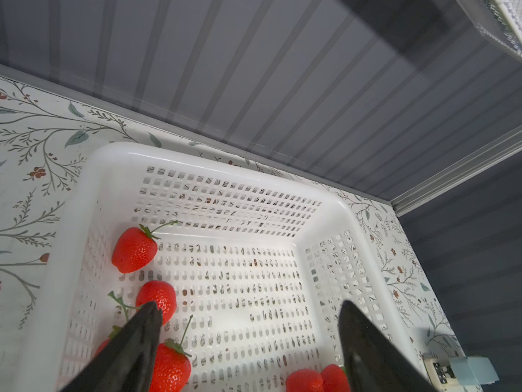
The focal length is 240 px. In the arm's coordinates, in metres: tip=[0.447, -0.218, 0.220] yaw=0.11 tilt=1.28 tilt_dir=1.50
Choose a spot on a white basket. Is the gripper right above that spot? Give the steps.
White basket: at (263, 258)
Spot straight below the gripper: (135, 374)
Error right in the picture ≈ 0.143 m
Error up in the picture ≈ 0.136 m
Picture right, in the arm's axes = (cos(yaw), sin(yaw)) = (cos(0.11), sin(0.11)) = (0.994, 0.110)
Picture up, in the arm's axes = (-sin(yaw), cos(yaw)) = (-0.110, 0.994)
Move = error right × picture right + error up × picture up = 0.143 × (0.994, 0.110) + 0.136 × (-0.110, 0.994) = (0.127, 0.151) m
Goal = tip + move = (0.447, -0.218) + (0.127, 0.151) = (0.574, -0.067) m
Length of the move = √(0.127² + 0.151²) = 0.197 m
Lined up (within 0.02 m)? 0.197 ≥ 0.02, so no
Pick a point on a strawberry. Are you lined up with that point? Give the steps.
Strawberry: at (136, 246)
Spot straight below the gripper: (135, 374)
Error right in the picture ≈ -0.035 m
Error up in the picture ≈ 0.091 m
Picture right, in the arm's axes = (cos(yaw), sin(yaw)) = (cos(0.11), sin(0.11)) = (0.994, 0.110)
Picture up, in the arm's axes = (-sin(yaw), cos(yaw)) = (-0.110, 0.994)
Move = error right × picture right + error up × picture up = -0.035 × (0.994, 0.110) + 0.091 × (-0.110, 0.994) = (-0.045, 0.087) m
Goal = tip + move = (0.447, -0.218) + (-0.045, 0.087) = (0.402, -0.131) m
Length of the move = √((-0.045)² + 0.087²) = 0.098 m
Lined up (within 0.02 m)? 0.098 ≥ 0.02, so no
